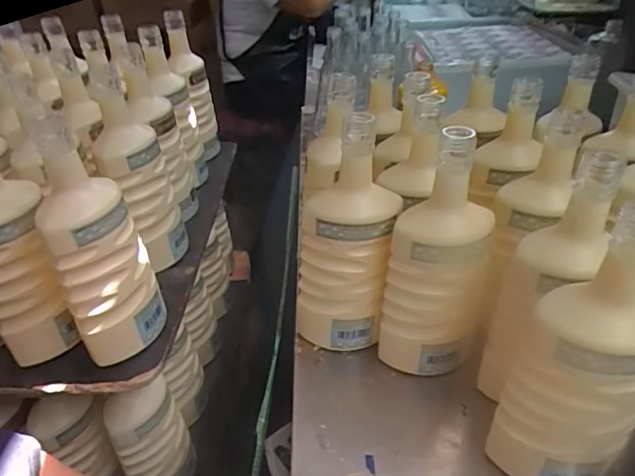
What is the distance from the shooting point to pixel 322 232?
18.47 inches

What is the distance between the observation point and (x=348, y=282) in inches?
19.27

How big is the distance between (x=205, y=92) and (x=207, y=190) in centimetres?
15.3

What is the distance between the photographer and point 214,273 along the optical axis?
877 millimetres

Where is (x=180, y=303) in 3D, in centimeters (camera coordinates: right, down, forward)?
(-16.2, 7.7, 58.6)

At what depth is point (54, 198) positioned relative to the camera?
0.417m

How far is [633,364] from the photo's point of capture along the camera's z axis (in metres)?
0.332

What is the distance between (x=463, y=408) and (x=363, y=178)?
24.8 cm

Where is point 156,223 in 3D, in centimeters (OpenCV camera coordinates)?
(-19.4, -1.8, 59.6)

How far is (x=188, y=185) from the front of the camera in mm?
705

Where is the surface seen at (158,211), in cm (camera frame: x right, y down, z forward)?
(-18.9, -3.2, 59.0)

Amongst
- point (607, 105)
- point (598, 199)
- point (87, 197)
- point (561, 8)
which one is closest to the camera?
point (598, 199)

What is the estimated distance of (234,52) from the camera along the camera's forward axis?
1.288m

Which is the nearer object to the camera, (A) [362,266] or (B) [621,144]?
(A) [362,266]

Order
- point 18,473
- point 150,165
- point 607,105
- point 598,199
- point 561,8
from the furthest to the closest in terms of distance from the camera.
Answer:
point 561,8, point 607,105, point 150,165, point 598,199, point 18,473

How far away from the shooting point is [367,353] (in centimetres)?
54.9

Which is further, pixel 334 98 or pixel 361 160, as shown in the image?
pixel 334 98

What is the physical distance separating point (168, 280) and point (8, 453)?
323 mm

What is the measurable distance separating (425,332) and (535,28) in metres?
0.844

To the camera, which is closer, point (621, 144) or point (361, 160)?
point (361, 160)

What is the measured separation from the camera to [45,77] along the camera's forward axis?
64.8 centimetres

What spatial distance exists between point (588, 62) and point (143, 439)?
68.9 cm

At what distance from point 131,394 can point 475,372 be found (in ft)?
1.263
